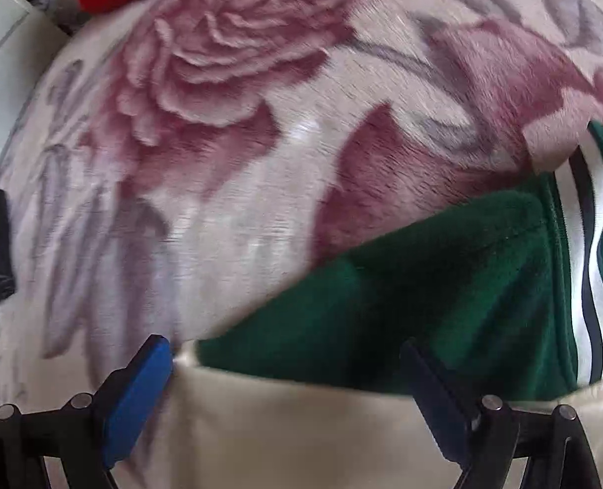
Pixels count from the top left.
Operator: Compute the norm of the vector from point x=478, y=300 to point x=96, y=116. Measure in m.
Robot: 0.46
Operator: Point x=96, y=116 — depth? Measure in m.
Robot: 0.32
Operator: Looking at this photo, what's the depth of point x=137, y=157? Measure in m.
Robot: 0.26
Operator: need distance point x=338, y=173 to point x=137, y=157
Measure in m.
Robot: 0.20
